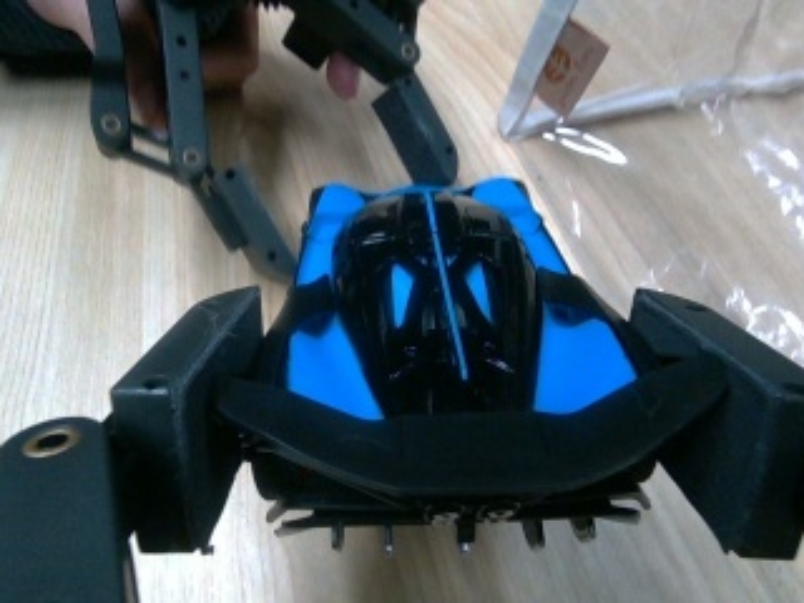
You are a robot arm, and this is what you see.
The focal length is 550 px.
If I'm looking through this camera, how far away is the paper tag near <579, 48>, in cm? 18.4 cm
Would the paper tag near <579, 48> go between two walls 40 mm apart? yes
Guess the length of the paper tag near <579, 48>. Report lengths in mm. 28 mm
